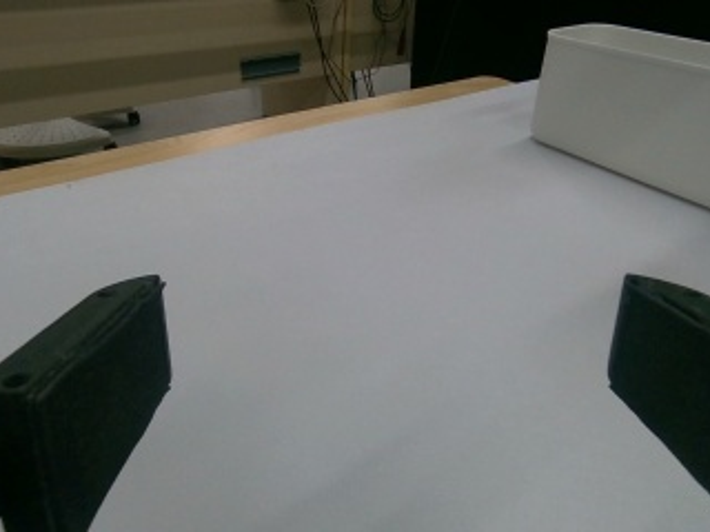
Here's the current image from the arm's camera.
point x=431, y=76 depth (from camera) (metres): 1.490
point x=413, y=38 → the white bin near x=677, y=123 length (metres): 1.264
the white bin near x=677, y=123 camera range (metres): 0.360
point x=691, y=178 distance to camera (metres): 0.367
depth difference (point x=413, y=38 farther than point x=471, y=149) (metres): 1.034
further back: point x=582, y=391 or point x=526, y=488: point x=582, y=391
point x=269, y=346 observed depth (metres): 0.232
